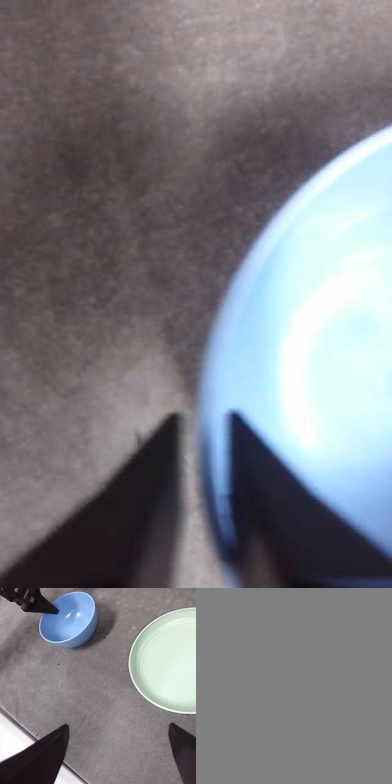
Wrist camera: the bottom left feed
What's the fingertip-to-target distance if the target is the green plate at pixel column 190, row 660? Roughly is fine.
253 mm away.
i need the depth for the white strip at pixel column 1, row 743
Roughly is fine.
The depth is 389 mm.
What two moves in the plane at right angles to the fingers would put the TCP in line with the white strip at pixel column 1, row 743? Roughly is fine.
About 249 mm left and 183 mm down.
